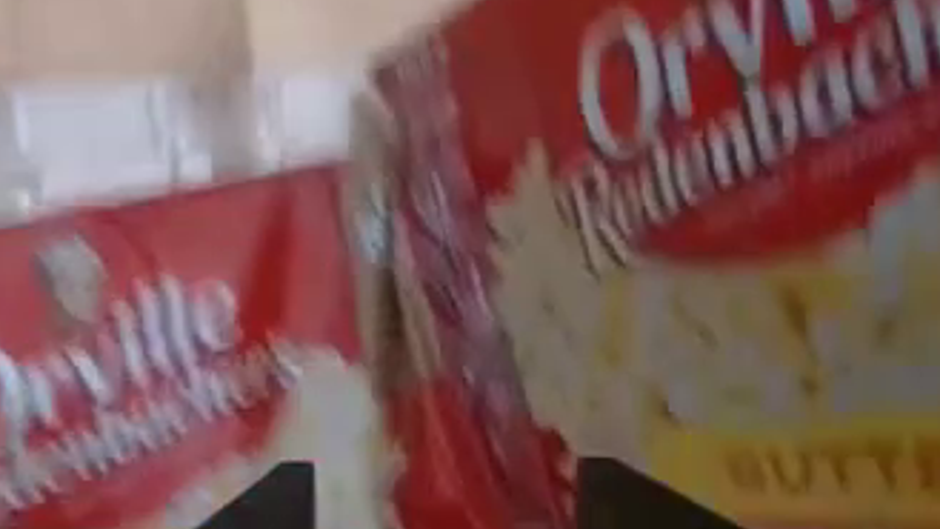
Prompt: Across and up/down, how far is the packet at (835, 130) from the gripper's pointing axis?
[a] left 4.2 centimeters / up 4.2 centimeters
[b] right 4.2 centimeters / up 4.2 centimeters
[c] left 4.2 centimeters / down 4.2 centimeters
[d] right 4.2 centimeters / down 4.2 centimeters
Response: b

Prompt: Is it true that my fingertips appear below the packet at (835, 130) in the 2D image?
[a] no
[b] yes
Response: b

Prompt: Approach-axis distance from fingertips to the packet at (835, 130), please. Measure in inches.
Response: 0.2 inches

